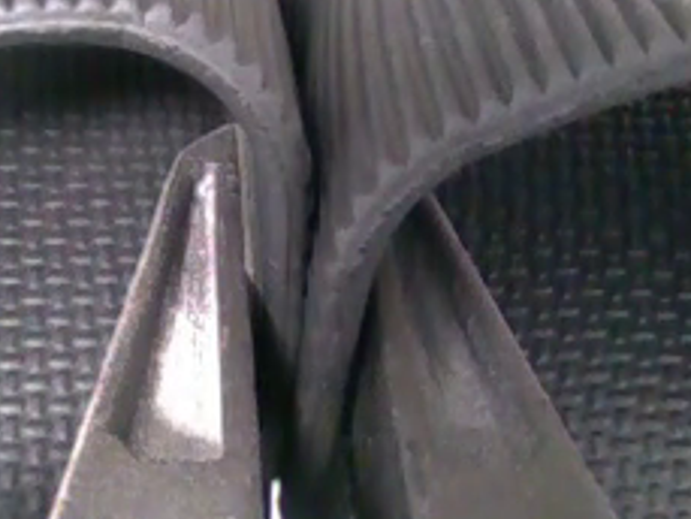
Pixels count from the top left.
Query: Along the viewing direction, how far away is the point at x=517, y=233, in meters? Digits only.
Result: 0.134
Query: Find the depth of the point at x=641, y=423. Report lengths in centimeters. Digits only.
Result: 12.9
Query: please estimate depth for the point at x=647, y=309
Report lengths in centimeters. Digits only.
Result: 13.6
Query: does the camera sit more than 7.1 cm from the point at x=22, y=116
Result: Yes
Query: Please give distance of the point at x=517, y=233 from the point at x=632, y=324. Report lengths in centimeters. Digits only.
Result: 1.9
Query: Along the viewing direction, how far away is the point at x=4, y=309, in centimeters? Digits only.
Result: 12.3
